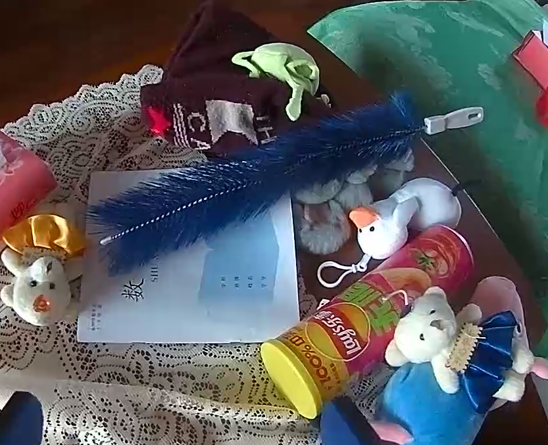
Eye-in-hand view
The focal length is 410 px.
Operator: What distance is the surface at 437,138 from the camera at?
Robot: 66.9 centimetres from the camera.
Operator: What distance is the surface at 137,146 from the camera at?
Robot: 39.5 centimetres from the camera.
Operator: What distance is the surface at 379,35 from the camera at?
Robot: 72.2 centimetres from the camera.
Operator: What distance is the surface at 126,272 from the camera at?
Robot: 33.3 centimetres from the camera.
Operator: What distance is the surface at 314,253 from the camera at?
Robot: 38.0 centimetres from the camera.
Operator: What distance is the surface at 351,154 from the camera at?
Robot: 36.6 centimetres from the camera.
